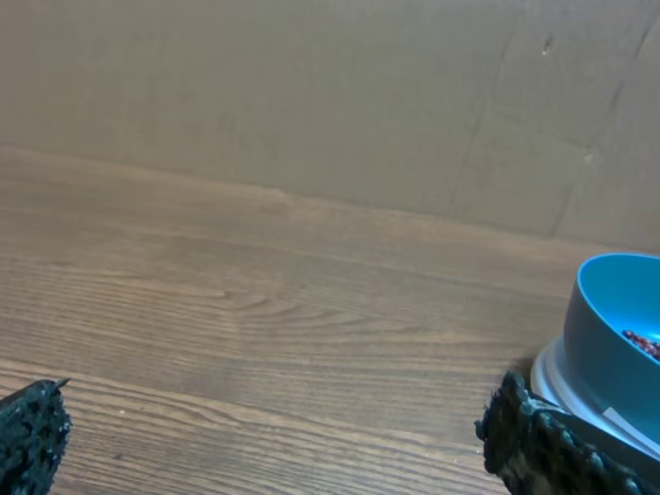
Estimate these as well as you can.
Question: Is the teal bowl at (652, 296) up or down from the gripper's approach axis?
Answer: Down.

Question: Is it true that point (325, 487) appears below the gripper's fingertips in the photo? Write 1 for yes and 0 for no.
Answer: 1.

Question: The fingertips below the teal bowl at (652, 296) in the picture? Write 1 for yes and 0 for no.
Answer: 1.

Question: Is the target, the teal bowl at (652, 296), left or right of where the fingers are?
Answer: Right.

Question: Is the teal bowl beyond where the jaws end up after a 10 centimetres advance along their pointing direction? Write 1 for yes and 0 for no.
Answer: 1

